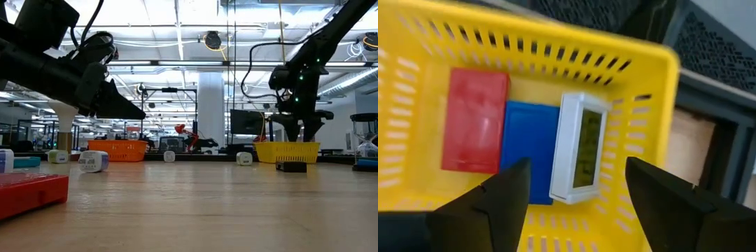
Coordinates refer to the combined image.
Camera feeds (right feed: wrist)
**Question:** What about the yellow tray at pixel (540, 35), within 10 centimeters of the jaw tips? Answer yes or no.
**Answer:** Yes

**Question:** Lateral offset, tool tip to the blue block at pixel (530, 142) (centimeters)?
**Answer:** Left by 2.6 centimeters

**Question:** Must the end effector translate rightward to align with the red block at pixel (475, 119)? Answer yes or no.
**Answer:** No

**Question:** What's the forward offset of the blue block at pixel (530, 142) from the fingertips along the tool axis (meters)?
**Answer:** 0.029 meters

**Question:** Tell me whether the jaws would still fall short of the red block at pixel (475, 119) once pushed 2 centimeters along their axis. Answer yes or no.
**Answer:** Yes

